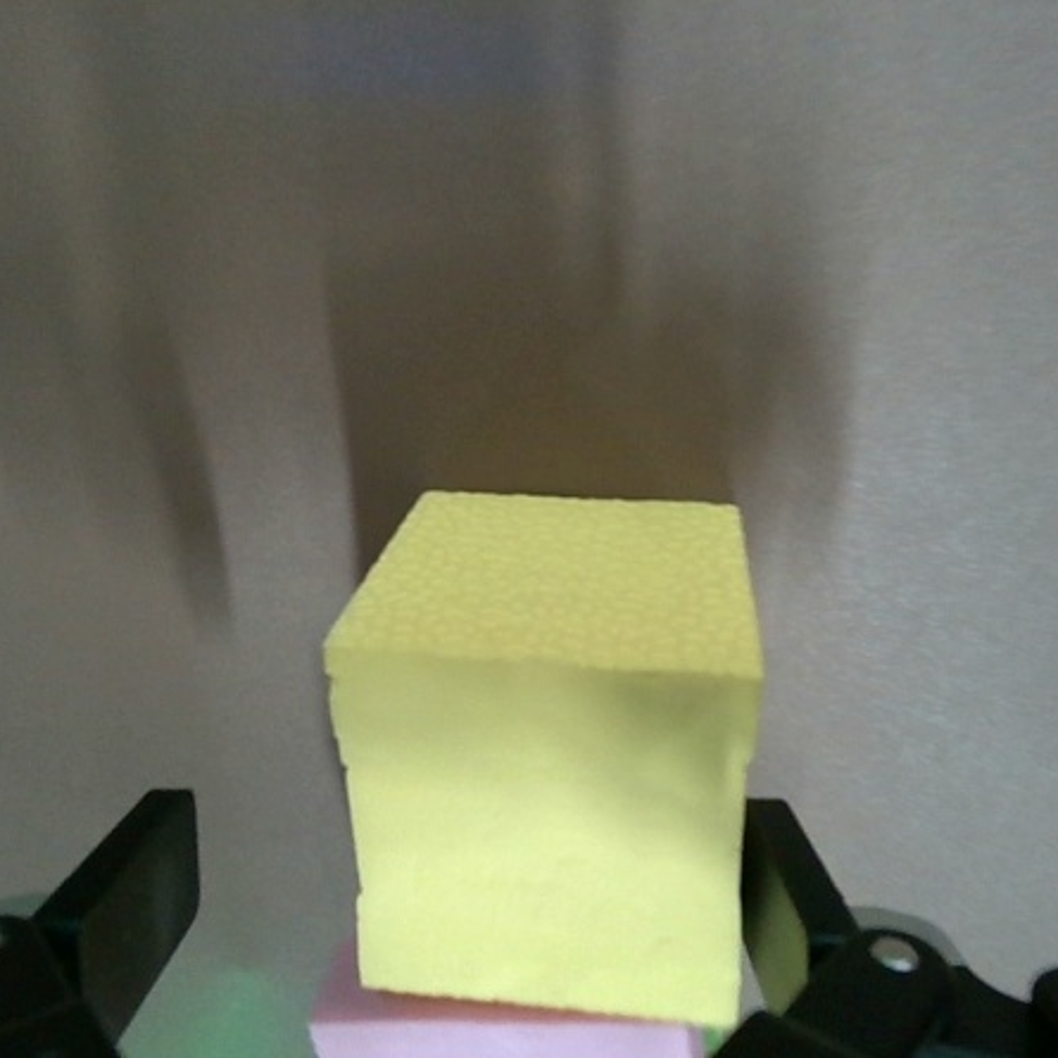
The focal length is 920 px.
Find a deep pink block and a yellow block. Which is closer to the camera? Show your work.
Deep pink block: at (360, 1023), depth ≈ 14.1 cm
Yellow block: at (545, 664), depth ≈ 11.9 cm
Comparison: 11.9 < 14.1
Closer: yellow block
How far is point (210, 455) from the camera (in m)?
0.181
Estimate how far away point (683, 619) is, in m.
0.128
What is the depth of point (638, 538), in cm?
15.3
